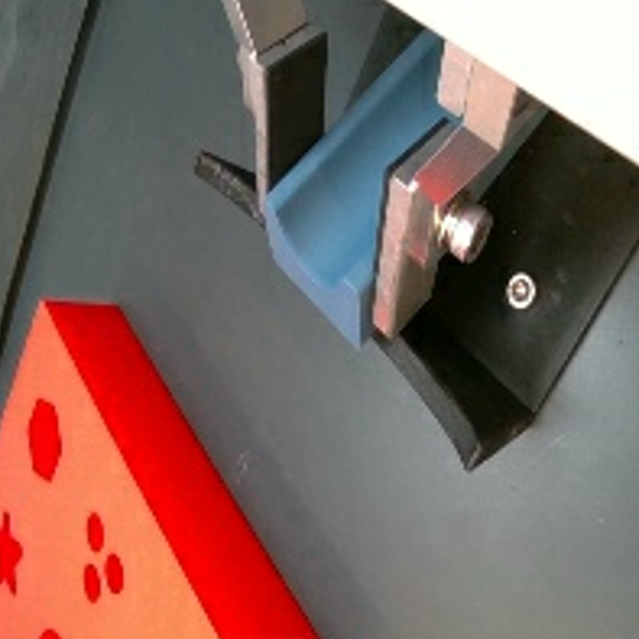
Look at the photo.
Input: How far into the scene is the spot at pixel (144,371), counting from the camera?
Options: 292 mm | 456 mm | 188 mm | 120 mm
Output: 292 mm
Input: How far into the scene is the spot at pixel (377,611), counting from the camera?
Options: 49 mm | 219 mm | 103 mm | 466 mm
Output: 219 mm
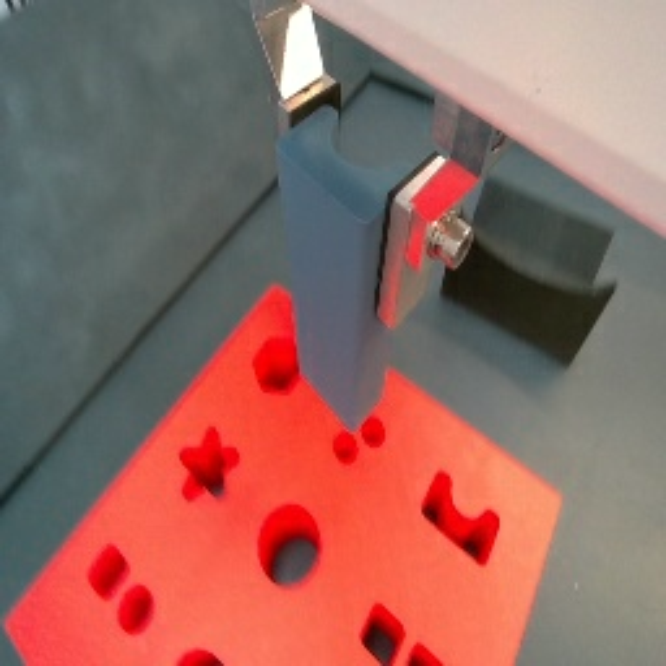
Input: How far into the scene is the spot at pixel (420,282), counting from the camera?
Options: 133 mm | 277 mm
Output: 133 mm
Input: How far into the scene is the spot at pixel (422,474), counting from the camera?
Options: 393 mm | 253 mm
Output: 253 mm
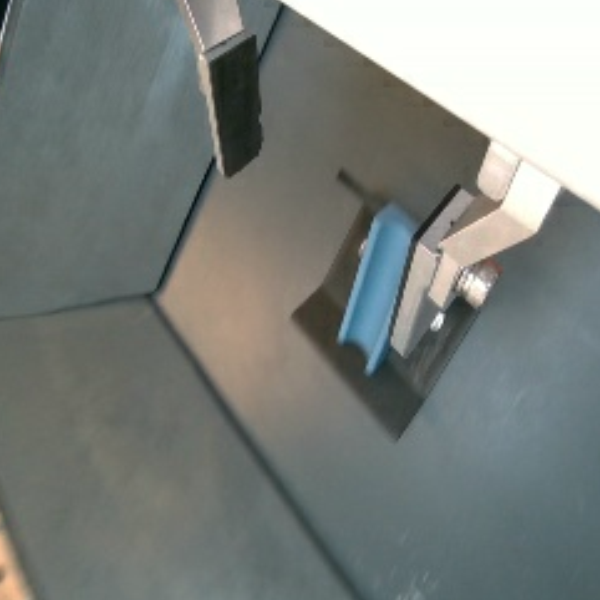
Input: How far into the scene is the spot at pixel (53,486), counting from the camera?
Options: 369 mm | 517 mm
Output: 369 mm
Input: How far into the scene is the spot at pixel (329,237), counting from the camera?
Options: 369 mm | 104 mm | 196 mm
Output: 369 mm
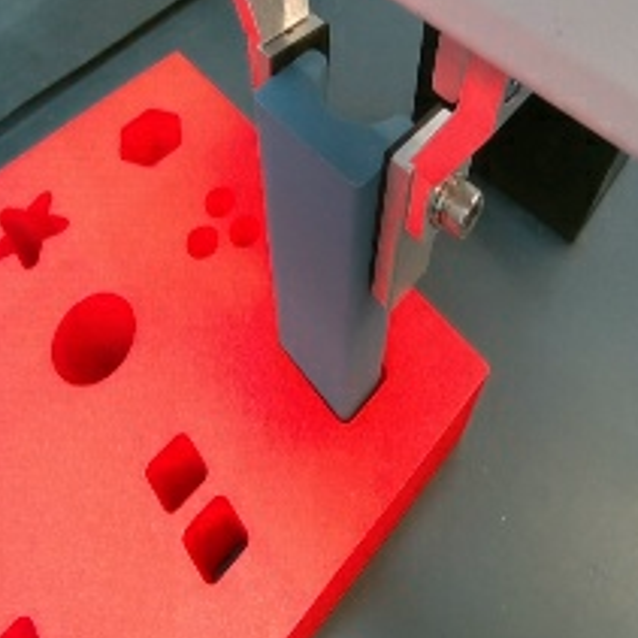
Input: How far into the scene is the spot at pixel (566,331), counting from the camera?
Options: 130 mm | 256 mm
Output: 256 mm
Input: How far into the scene is the spot at pixel (594,349), counting from the camera?
Options: 859 mm | 251 mm | 465 mm
Output: 251 mm
